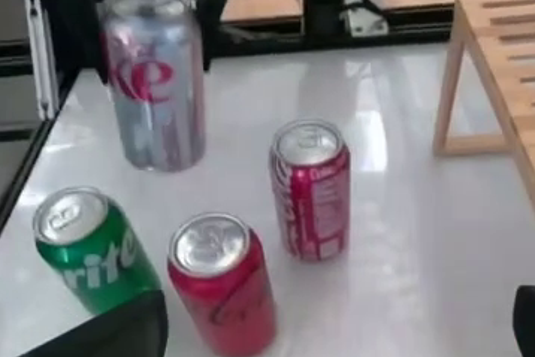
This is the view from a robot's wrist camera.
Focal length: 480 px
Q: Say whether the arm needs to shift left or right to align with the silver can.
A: left
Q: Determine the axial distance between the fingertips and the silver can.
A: 232 mm
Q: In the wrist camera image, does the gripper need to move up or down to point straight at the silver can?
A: up
